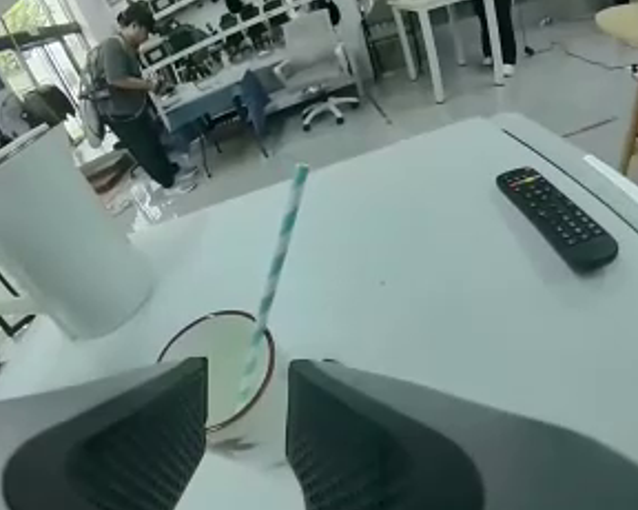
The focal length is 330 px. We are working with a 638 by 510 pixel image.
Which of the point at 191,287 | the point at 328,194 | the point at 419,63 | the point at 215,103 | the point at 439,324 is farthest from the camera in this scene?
the point at 419,63

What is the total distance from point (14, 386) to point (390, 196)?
0.553 meters

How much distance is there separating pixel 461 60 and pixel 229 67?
2.196m

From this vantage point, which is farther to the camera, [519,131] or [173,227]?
[173,227]

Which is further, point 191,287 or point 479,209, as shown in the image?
point 191,287

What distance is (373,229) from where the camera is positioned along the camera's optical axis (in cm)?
37.6

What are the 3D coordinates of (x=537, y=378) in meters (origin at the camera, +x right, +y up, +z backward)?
(0.149, -0.086, -0.214)

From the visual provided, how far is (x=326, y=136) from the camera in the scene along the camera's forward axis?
2.481 metres

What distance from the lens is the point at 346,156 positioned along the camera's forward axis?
7.034 ft

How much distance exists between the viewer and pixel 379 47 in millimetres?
3226

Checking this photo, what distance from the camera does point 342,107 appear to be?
281.5 cm

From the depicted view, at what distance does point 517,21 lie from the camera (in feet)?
10.463

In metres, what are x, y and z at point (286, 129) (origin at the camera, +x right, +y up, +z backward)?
(-0.267, 1.111, -2.828)

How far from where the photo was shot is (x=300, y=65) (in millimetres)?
2465

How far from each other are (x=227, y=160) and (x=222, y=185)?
469 mm

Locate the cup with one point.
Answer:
(220,384)

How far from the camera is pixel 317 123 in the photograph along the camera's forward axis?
2717 millimetres

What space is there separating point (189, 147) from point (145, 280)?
8.410 feet
